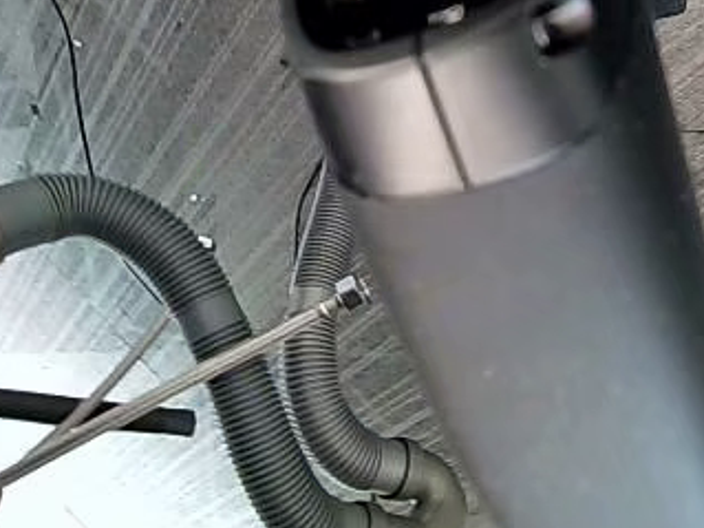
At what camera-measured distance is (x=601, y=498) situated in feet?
0.211

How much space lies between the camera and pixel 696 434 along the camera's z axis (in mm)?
59

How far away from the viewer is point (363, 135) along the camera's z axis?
49mm

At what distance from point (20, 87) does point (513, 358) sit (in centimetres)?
104.6

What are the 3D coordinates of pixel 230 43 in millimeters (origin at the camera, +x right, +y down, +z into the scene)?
(-135, -251, 775)

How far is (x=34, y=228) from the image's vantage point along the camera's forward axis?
0.404m

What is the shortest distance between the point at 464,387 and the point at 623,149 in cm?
2.6

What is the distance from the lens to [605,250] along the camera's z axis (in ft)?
0.160

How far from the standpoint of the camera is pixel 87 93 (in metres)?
0.919

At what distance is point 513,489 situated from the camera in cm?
6.7

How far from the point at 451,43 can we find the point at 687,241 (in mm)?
26

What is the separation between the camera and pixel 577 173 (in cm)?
4.6

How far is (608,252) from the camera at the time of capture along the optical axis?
1.93 inches

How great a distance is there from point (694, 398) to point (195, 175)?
0.889 meters

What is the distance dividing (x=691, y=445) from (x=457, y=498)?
52.6 centimetres

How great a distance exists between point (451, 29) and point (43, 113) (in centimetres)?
103.7

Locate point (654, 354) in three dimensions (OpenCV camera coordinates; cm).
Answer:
(2.5, 0.8, 5.4)

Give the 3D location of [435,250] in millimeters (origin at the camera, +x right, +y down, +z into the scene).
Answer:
(7, -1, 52)
